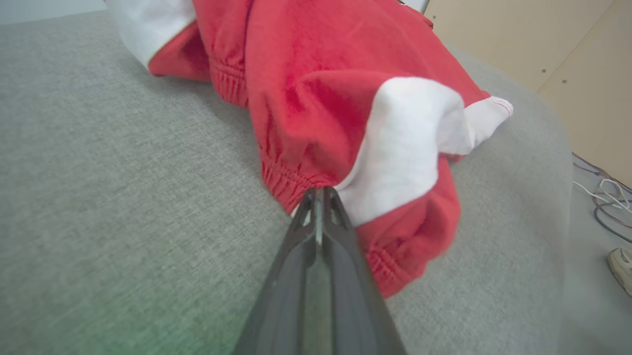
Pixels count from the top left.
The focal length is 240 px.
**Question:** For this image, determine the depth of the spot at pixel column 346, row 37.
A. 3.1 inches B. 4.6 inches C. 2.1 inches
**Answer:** B

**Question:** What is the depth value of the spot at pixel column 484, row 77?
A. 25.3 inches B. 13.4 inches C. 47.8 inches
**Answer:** B

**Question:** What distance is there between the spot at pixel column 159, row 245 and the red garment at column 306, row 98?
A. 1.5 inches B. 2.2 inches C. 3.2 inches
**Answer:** C

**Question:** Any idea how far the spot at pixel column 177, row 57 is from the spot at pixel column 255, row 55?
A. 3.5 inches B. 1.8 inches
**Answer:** B

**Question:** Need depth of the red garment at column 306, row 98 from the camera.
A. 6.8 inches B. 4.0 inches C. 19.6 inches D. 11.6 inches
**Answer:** B

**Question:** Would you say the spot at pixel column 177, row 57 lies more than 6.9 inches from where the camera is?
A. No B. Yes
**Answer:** A

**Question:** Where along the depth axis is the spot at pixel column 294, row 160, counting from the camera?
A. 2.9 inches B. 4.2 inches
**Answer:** B

